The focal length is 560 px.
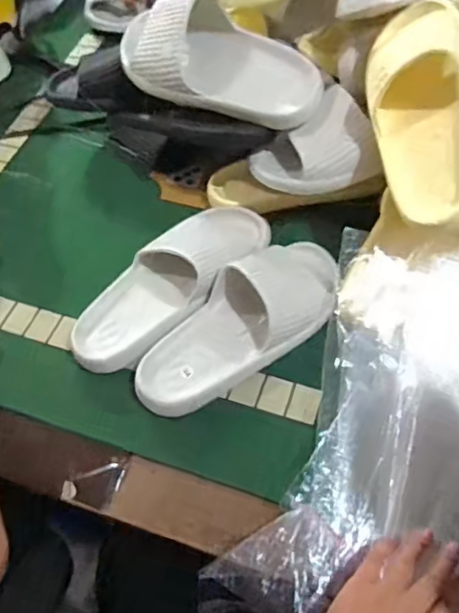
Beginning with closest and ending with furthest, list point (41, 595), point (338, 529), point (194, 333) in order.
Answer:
1. point (338, 529)
2. point (194, 333)
3. point (41, 595)

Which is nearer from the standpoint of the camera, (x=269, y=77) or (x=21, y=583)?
(x=269, y=77)

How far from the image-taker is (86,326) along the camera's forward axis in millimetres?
614

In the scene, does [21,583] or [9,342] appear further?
[21,583]

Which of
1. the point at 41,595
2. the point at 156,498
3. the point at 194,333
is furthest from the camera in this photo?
the point at 41,595

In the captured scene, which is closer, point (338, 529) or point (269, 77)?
point (338, 529)

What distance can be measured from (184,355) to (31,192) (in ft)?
1.117

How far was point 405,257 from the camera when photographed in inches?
23.40

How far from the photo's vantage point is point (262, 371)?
587 millimetres

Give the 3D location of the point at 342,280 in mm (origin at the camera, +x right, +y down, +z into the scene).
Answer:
(121, -28, 605)

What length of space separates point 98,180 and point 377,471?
0.520 metres

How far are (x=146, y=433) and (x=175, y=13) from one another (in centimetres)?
45.9

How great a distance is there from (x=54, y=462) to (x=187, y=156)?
414 mm

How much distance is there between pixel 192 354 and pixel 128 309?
0.091m

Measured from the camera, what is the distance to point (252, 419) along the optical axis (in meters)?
0.563

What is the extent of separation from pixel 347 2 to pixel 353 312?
0.331m

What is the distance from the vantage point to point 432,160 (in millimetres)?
549

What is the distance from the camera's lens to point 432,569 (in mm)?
450

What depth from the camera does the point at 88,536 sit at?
2.521 ft

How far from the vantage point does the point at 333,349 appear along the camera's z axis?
0.566m

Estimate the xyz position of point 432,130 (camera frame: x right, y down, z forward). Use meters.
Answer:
(0.199, -0.171, 0.552)

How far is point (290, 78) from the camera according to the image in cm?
62.7

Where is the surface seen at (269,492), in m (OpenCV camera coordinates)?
(0.038, 0.176, 0.522)
